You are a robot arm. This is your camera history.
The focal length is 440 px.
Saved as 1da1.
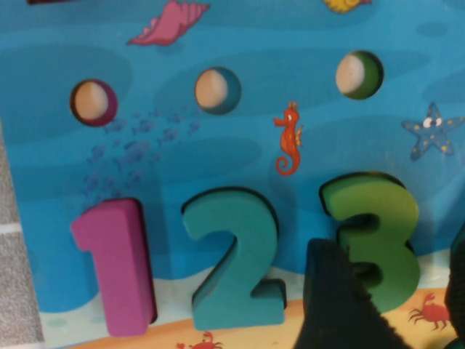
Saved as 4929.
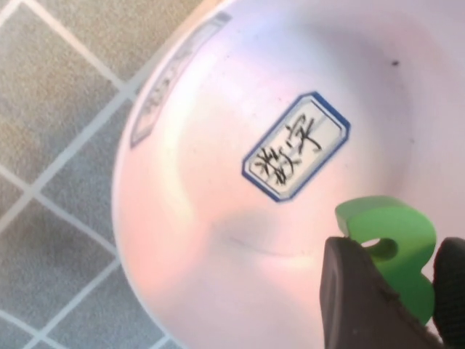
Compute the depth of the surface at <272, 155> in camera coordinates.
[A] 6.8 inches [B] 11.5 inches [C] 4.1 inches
A

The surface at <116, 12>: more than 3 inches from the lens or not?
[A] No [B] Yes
B

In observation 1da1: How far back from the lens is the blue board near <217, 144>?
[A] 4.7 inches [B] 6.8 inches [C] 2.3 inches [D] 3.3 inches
A

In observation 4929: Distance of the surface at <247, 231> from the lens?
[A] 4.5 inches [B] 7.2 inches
B

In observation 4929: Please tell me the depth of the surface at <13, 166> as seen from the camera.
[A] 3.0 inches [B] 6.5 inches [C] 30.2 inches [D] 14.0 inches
B

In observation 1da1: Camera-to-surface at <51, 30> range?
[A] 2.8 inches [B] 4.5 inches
B

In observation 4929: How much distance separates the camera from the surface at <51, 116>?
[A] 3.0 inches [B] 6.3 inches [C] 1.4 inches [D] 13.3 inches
B

